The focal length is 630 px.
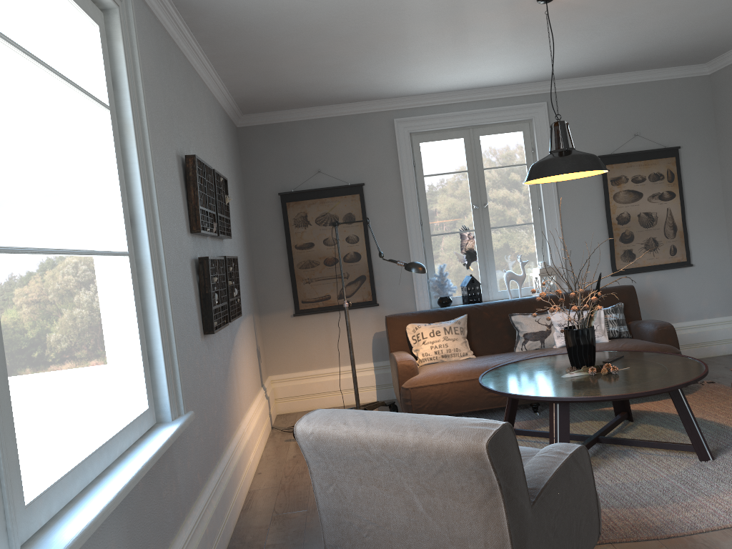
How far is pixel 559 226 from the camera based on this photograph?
591 cm

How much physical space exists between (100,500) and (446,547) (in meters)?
1.04

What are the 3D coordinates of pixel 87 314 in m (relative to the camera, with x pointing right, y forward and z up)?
(-8.48, 19.30, -1.33)

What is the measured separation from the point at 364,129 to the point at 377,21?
2.03m

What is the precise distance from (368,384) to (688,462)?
2.95 m

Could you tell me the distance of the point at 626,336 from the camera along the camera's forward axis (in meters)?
5.15

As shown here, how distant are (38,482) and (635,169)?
5.56 metres

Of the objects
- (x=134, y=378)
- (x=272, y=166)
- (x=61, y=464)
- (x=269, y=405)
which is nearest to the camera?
(x=61, y=464)

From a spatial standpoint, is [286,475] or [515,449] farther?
[286,475]

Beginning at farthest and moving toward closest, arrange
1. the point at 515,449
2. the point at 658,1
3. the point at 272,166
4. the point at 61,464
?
the point at 272,166 > the point at 658,1 > the point at 61,464 > the point at 515,449

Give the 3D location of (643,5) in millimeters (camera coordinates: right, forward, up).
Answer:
(1798, 4115, 1720)

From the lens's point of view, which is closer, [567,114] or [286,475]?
[286,475]

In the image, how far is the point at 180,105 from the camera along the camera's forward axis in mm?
3497

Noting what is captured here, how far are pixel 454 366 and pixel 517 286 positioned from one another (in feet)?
5.10

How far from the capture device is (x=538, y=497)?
203 centimetres

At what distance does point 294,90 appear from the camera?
16.8 feet

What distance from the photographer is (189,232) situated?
11.0 feet

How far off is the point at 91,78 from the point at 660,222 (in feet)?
17.0

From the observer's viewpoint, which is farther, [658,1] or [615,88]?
[615,88]

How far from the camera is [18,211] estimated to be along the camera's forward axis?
1916 cm

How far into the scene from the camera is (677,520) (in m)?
2.81

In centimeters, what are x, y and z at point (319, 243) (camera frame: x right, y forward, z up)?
(-42, 580, 25)

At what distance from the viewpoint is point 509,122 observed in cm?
597
